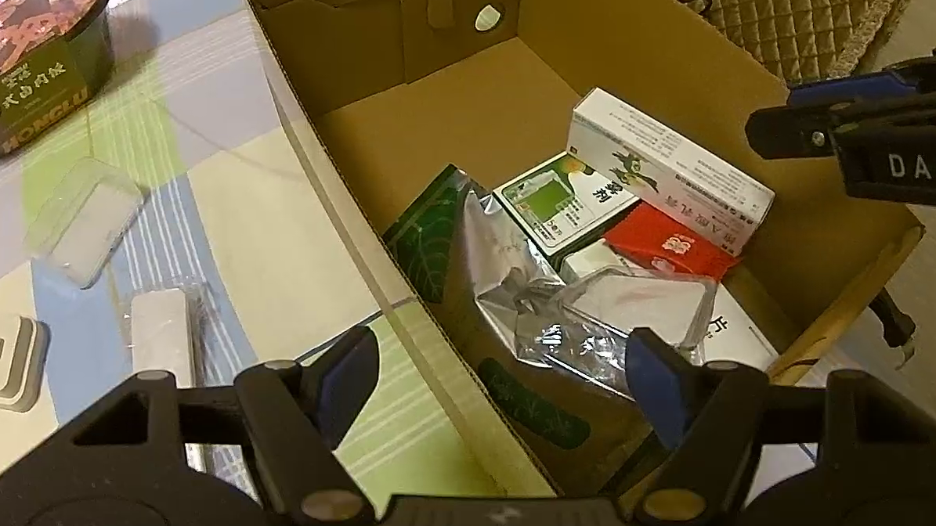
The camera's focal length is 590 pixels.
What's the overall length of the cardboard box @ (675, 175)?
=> 124 mm
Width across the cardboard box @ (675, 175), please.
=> 45 mm
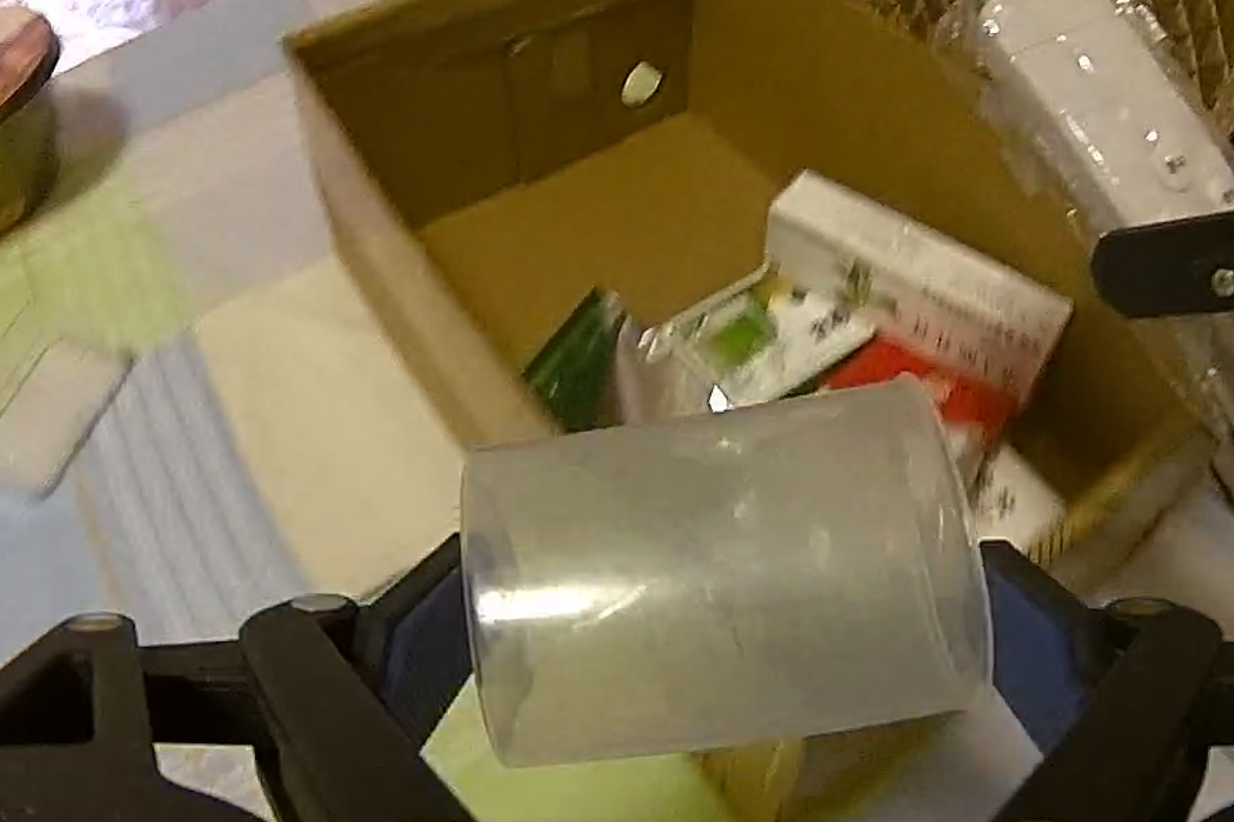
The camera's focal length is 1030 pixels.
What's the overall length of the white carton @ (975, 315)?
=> 124 mm
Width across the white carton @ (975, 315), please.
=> 45 mm
